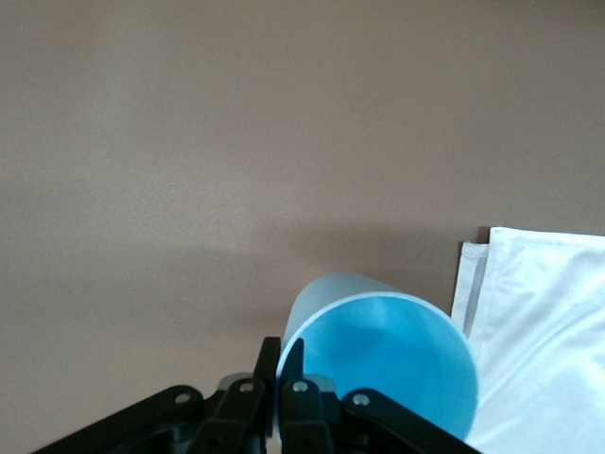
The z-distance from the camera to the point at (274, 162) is 11.4 in.
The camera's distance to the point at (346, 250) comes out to 11.4 in.
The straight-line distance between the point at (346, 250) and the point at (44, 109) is 10.5 in.
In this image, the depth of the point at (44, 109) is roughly 11.4 in.
